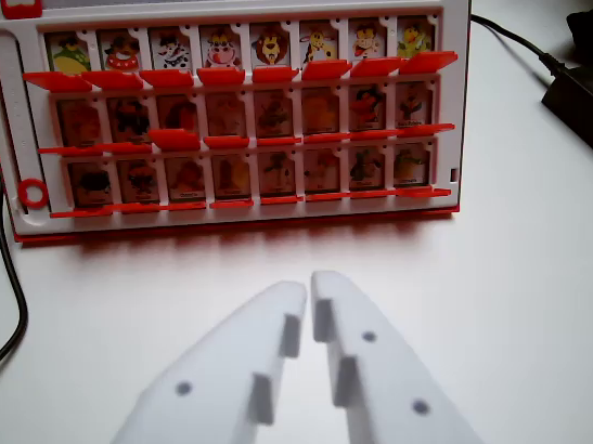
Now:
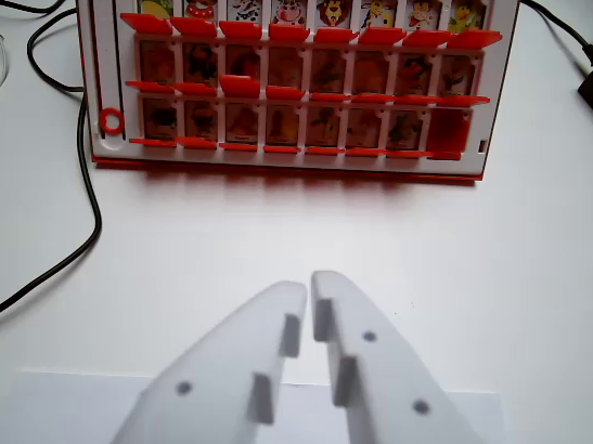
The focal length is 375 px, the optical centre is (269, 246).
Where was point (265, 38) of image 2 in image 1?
[197, 84]
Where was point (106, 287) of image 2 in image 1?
[33, 398]
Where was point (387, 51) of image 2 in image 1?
[335, 85]
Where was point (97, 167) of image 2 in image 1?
[22, 247]
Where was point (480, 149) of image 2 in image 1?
[452, 179]
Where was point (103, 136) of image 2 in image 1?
[25, 211]
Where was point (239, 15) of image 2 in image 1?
[166, 62]
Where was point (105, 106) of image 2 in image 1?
[24, 177]
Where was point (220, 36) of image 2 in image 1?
[147, 87]
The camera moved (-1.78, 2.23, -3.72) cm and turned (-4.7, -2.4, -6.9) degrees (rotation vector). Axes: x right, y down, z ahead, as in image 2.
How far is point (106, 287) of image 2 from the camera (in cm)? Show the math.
Same point in image 1: (33, 398)
Lens distortion: small
Without the rotation = (33, 398) rotated by (4.7, 2.4, 6.9) degrees = (46, 333)
Shift in x = 46 − 106 = -60 px
Pixels from centre = 46 − 269 = -223 px
Depth = (focal length × move right − pixels from centre × move ahead) / shift = (375 × (-1.78) − (-223) × (-3.72)) / (-60) = (-667.5 − 829.56) / (-60) = -1497.06 / (-60) = 25.0 cm
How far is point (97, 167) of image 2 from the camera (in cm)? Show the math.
Same point in image 1: (22, 247)
Lens distortion: small
Without the rotation = (22, 247) rotated by (4.7, 2.4, 6.9) degrees = (46, 188)
Shift in x = 46 − 97 = -51 px
Pixels from centre = 46 − 269 = -223 px
Depth = (focal length × move right − pixels from centre × move ahead) / shift = (375 × (-1.78) − (-223) × (-3.72)) / (-51) = (-667.5 − 829.56) / (-51) = -1497.06 / (-51) = 29.4 cm
